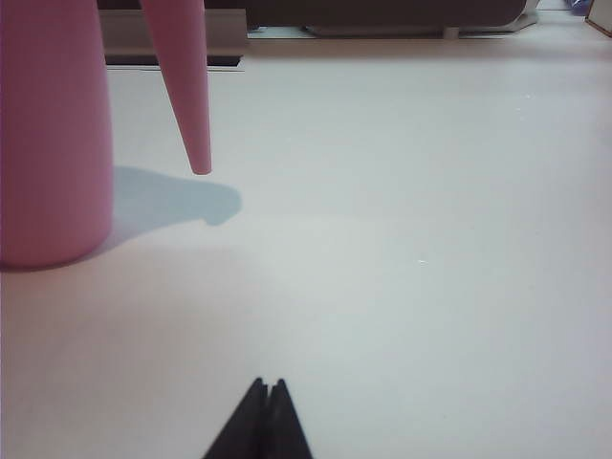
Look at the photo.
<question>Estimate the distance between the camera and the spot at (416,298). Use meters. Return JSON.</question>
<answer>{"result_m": 0.27}</answer>
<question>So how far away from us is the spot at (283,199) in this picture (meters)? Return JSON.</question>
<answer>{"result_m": 0.36}</answer>
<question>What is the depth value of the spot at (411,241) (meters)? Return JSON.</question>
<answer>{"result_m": 0.32}</answer>
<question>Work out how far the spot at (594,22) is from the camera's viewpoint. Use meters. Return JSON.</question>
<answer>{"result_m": 0.77}</answer>
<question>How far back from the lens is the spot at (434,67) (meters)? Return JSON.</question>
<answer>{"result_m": 0.61}</answer>
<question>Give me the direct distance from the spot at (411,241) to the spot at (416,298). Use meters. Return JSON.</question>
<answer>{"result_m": 0.06}</answer>
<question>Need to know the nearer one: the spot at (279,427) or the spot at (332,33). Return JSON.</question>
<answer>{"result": "spot at (279,427)"}</answer>
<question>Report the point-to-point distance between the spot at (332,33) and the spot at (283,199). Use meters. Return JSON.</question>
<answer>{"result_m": 0.47}</answer>
